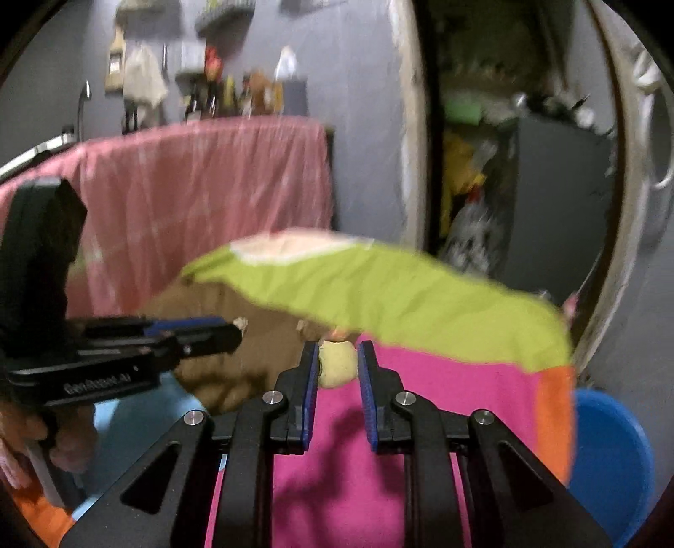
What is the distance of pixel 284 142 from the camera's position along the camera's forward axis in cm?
49.9

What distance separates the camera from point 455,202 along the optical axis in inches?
56.70

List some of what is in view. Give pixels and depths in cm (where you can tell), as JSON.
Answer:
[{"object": "pale yellowish wad", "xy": [335, 363], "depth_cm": 11.5}, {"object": "blue bin", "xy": [611, 460]}, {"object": "open doorway", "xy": [517, 147], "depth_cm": 69.7}, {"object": "pink-draped counter", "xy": [202, 185], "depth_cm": 36.5}]

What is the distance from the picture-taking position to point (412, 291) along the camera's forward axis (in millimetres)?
291

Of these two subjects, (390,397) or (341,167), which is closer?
(390,397)

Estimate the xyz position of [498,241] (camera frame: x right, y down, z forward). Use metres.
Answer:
(0.806, -0.194, 1.075)

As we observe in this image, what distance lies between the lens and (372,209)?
74.0 centimetres

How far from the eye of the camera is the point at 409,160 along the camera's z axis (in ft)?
2.056

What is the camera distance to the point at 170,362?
0.306ft

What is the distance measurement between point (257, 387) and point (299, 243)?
253mm

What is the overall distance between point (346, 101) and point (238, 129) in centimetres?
38.3

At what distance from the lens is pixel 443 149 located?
1.293m

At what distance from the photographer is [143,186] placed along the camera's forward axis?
27.4 cm

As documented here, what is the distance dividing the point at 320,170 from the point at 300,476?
0.655 m

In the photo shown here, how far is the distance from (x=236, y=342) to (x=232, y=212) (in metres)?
0.353

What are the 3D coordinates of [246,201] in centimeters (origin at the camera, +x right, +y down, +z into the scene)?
(-16.5, -14.8, 45.1)

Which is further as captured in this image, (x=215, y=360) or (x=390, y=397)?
(x=215, y=360)

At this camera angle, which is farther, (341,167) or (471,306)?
(341,167)
